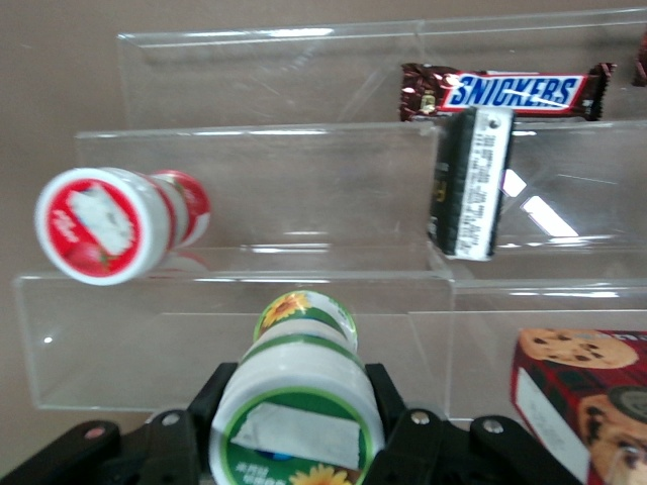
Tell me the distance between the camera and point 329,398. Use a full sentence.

From the lens, point 329,398 is about 0.115 m away.

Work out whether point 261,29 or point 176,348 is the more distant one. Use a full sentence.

Of point 261,29 and point 176,348, the one with the larger depth is point 261,29.

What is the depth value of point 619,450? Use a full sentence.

The distance from the camera to point 619,450 comes out to 0.119 m.

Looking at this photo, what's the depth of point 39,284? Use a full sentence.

Relative to the camera, point 39,284 sits at a depth of 0.202 m.

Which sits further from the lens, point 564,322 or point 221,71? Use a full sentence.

Between point 221,71 and point 564,322, the more distant from the lens is point 221,71.

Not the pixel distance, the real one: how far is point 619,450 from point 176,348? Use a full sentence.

The direct distance between point 619,450 and point 176,348 works out to 0.209 m.

